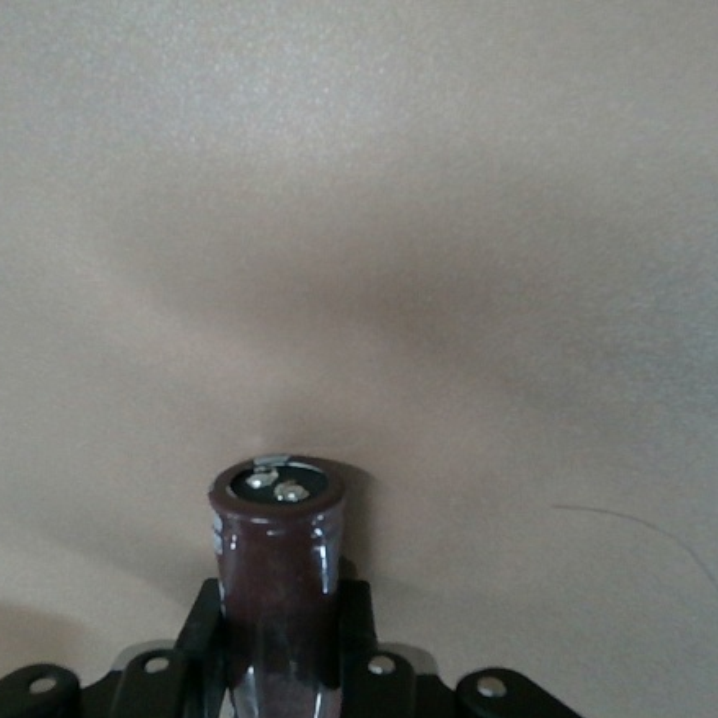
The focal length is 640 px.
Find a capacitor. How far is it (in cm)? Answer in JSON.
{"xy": [277, 597], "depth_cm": 13.2}
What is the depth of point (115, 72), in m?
0.129
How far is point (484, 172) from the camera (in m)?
0.126
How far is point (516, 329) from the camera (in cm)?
13.5
